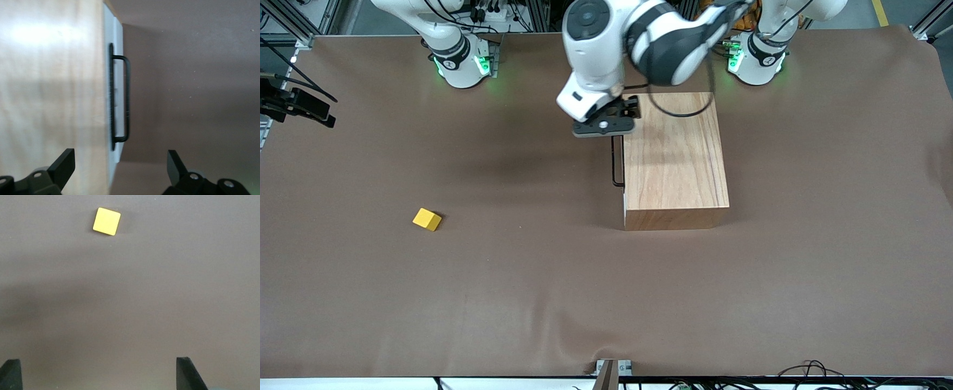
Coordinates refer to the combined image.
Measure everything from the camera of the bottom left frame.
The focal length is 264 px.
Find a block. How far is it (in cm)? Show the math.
Position in the image: (106, 222)
Edges: (103, 233), (109, 209)
Span in the image = sqrt((109 - 103)^2 + (233 - 209)^2) = 25 px
Physical span ≈ 5.6 cm
Depth = focal length * physical span / span in the image = 264 * 5.6 / 25 = 59.1 cm
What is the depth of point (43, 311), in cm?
66.8
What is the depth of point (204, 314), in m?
0.680
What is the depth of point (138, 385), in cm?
72.4
